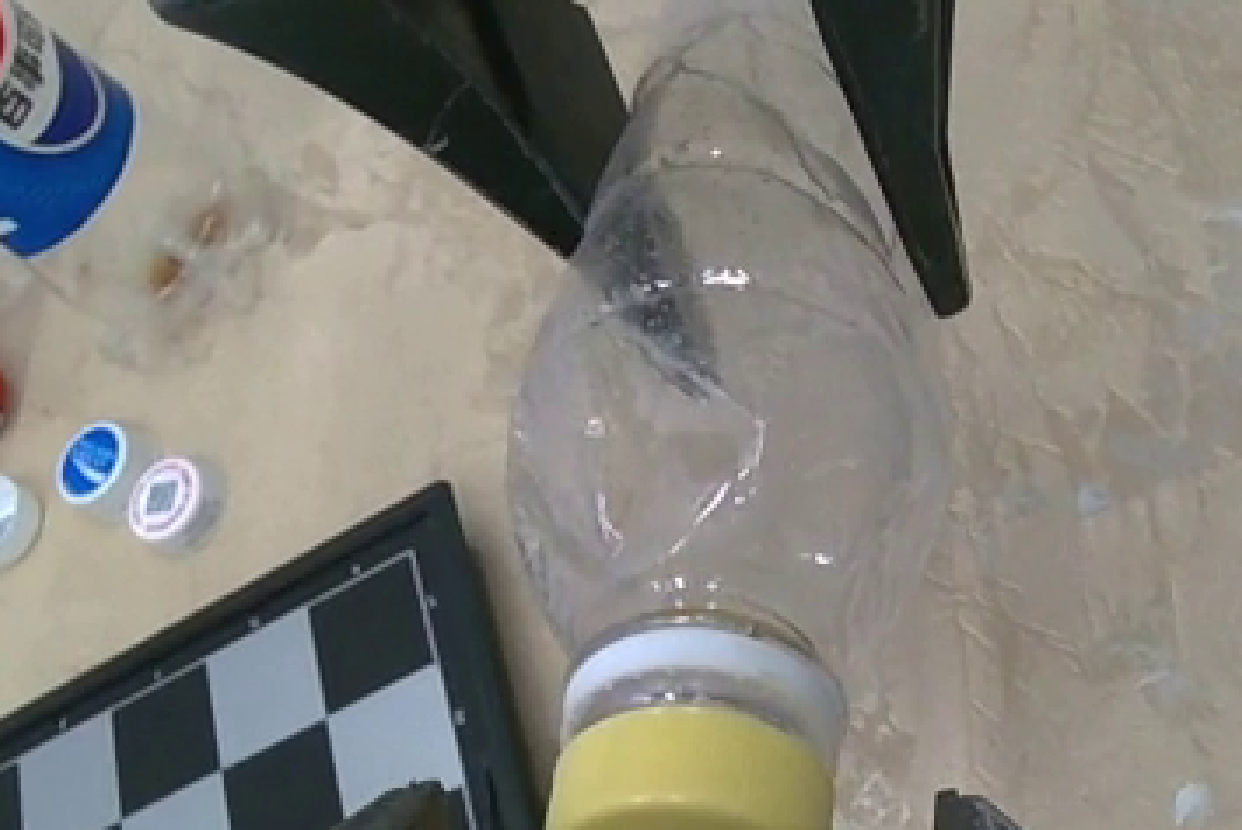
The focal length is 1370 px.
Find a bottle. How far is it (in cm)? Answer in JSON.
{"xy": [725, 457], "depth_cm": 15.4}
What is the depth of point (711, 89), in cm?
19.2
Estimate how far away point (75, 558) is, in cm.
45.0
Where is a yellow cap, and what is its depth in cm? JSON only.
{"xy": [687, 824], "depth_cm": 13.1}
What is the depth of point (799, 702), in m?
0.143
